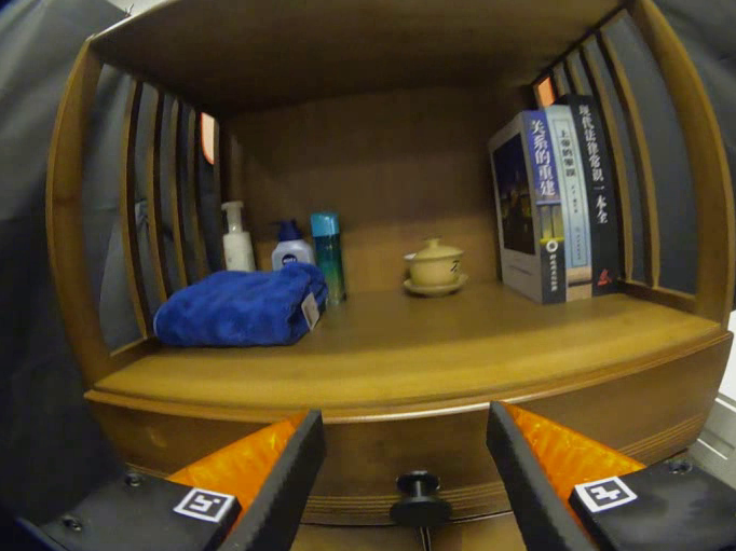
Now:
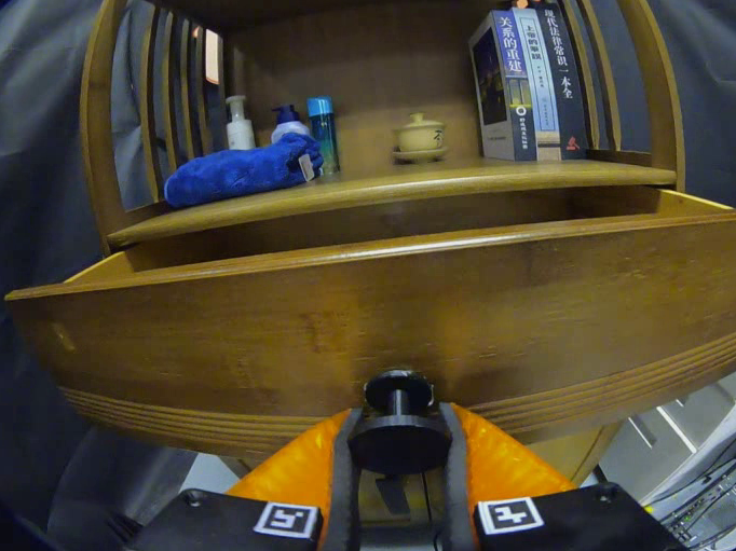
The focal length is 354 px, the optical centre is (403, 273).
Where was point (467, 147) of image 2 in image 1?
[485, 269]
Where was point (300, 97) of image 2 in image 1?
[303, 207]
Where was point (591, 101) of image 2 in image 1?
[627, 219]
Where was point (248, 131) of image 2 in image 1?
[246, 245]
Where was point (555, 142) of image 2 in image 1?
[586, 279]
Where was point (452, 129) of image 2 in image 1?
[469, 251]
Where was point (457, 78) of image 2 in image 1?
[474, 185]
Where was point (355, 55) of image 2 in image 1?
[363, 157]
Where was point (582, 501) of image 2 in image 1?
on the gripper
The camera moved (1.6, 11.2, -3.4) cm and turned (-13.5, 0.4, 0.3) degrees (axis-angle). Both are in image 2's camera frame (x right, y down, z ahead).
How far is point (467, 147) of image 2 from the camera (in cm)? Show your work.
Match in image 1: (485, 269)
Lens distortion: too large to triangulate
Estimated depth ≈ 61.0 cm
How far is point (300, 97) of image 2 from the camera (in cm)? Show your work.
Match in image 1: (303, 207)
Lens distortion: too large to triangulate
Estimated depth ≈ 55.7 cm
